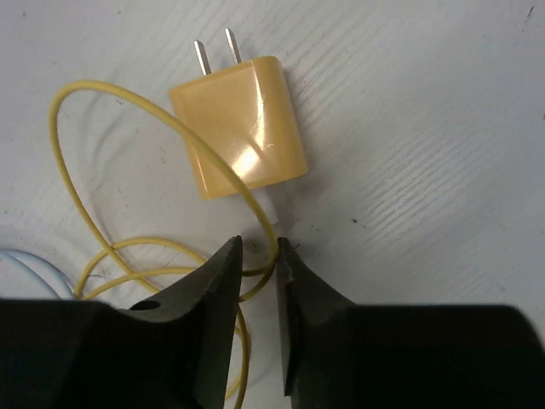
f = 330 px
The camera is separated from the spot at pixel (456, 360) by 31 mm.
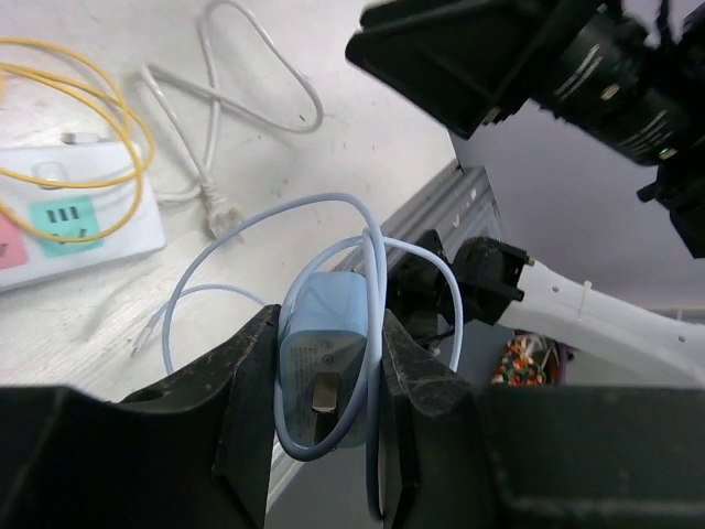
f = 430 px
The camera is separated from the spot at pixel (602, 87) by 228 mm.
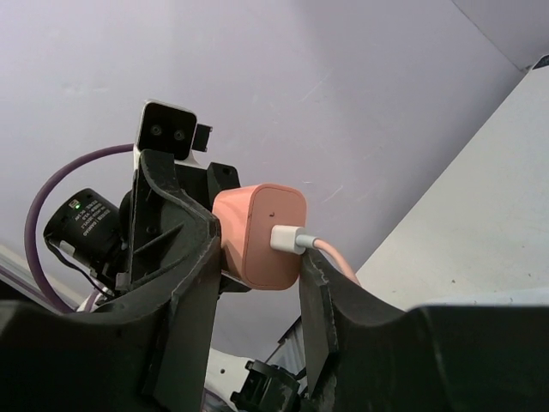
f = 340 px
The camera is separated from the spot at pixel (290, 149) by 739 mm.
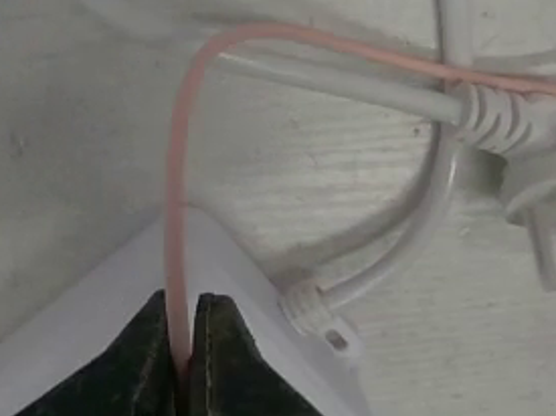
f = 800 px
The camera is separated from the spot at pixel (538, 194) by 188 mm.
